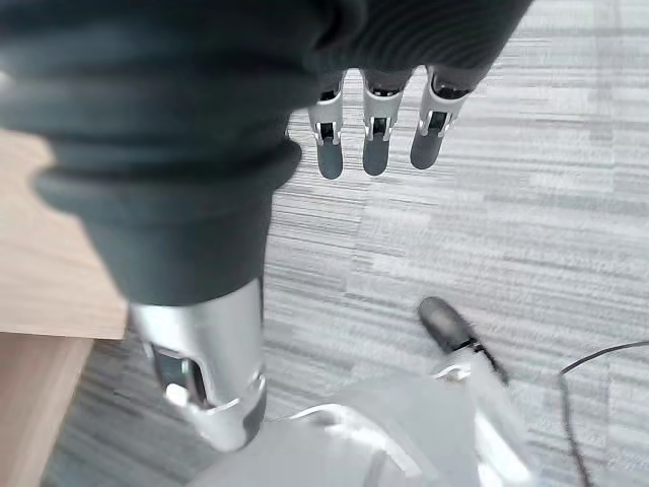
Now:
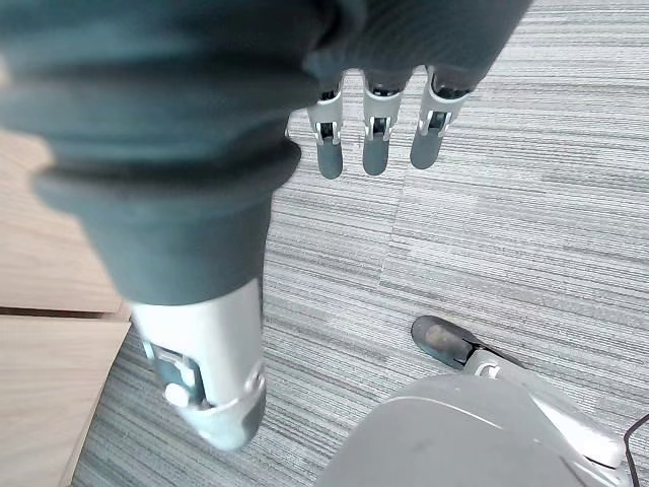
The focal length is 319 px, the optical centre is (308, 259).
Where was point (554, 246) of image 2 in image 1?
[496, 257]
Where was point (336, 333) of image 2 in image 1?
[303, 345]
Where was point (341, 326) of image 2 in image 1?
[308, 338]
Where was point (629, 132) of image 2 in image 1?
[555, 157]
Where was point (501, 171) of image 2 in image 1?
[449, 193]
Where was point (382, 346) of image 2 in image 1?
[348, 355]
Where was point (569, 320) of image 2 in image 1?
[513, 322]
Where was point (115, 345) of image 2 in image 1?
[73, 370]
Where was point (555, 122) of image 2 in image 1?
[492, 149]
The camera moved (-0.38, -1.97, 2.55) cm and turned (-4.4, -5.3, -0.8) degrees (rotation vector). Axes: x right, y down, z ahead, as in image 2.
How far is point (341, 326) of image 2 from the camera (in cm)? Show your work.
Same point in image 1: (308, 338)
Lens distortion: small
With the camera's turn undone = (308, 338) rotated by (4.4, 5.3, 0.8) degrees = (336, 313)
Disparity in y = 313 − 326 = -13 px
Pixels from centre = 313 − 259 = 54 px
Depth = (focal length × move down − pixels from centre × move ahead) ÷ disparity = (319 × (-1.97) − 54 × 2.55) ÷ (-13) = (-628.43 − 137.7) ÷ (-13) = -766.13 ÷ (-13) = 58.9 cm
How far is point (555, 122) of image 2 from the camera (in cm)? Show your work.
Same point in image 1: (492, 149)
Lens distortion: small
With the camera's turn undone = (492, 149) rotated by (4.4, 5.3, 0.8) degrees = (542, 116)
Disparity in x = 542 − 555 = -13 px
Pixels from centre = 542 − 308 = 234 px
Depth = (focal length × move right − pixels from centre × move ahead) ÷ disparity = (319 × (-0.38) − 234 × 2.55) ÷ (-13) = (-121.22 − 596.7) ÷ (-13) = -717.92 ÷ (-13) = 55.2 cm
